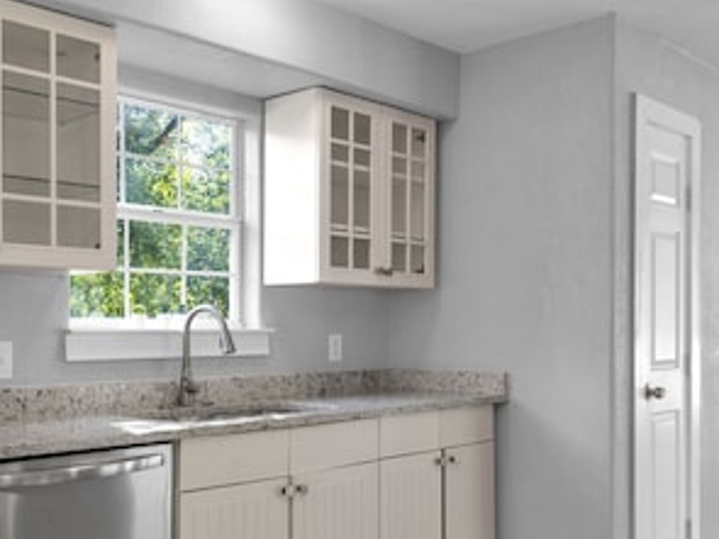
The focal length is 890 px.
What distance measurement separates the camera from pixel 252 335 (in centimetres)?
363

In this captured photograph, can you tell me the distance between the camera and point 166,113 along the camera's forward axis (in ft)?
11.5

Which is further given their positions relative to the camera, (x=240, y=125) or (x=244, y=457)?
(x=240, y=125)

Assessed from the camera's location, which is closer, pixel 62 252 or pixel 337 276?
pixel 62 252

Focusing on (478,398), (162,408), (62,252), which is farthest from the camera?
(478,398)

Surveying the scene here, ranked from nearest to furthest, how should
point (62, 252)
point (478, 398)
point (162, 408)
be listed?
point (62, 252)
point (162, 408)
point (478, 398)

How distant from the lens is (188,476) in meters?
2.60

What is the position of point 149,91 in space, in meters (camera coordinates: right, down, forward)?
(-0.79, -0.66, 3.39)

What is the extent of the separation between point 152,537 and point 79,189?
107 cm

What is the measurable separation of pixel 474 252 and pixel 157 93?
1.53 meters

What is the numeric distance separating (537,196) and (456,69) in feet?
2.37

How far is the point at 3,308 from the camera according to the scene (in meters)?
2.78

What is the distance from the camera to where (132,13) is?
281 centimetres

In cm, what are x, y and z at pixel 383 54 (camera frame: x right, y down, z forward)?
(9, -86, 376)

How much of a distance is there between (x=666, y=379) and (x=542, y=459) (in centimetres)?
66

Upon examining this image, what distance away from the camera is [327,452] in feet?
10.0

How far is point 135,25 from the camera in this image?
2870mm

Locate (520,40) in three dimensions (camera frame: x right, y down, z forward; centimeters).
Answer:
(67, -95, 396)

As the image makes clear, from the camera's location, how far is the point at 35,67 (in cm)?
261

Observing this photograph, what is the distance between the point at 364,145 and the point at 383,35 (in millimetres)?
440

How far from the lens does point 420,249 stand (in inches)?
160

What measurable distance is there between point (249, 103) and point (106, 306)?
1.10 meters

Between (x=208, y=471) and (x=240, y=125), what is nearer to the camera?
(x=208, y=471)
